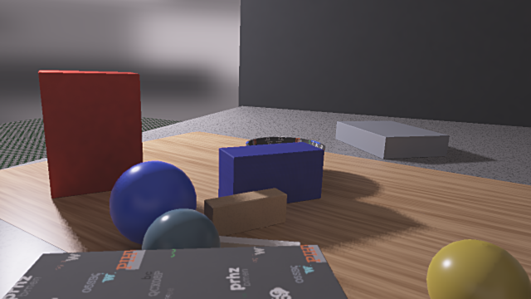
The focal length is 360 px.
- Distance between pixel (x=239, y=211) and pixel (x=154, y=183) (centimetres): 6.8 centimetres
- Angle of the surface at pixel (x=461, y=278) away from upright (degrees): 29 degrees
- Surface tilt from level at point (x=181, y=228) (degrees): 36 degrees
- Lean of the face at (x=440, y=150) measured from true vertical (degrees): 0 degrees
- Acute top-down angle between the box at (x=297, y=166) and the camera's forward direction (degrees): 63 degrees
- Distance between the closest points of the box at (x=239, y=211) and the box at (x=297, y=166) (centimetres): 1.8 centimetres
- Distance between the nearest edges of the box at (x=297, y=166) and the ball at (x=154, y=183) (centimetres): 4.5 centimetres
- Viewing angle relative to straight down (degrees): 77 degrees
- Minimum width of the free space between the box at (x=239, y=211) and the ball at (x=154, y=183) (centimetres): 0.8 centimetres
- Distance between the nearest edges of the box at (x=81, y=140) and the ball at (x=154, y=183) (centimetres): 8.9 centimetres
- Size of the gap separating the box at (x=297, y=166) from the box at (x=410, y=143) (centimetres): 18.4 centimetres
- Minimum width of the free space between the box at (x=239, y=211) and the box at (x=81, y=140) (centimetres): 11.8 centimetres
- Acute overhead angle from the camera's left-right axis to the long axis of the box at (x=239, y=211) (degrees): 31 degrees
